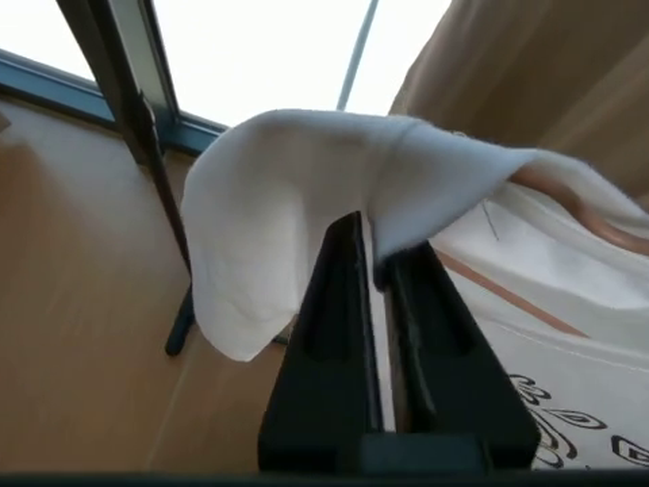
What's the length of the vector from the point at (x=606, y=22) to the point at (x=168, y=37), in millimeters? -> 991 mm
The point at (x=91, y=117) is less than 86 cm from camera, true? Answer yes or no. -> no
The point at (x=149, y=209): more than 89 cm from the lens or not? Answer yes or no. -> yes
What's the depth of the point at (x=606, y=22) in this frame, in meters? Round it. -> 0.51 m
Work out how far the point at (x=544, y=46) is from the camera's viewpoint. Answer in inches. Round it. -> 22 in
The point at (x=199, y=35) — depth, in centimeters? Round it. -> 111 cm
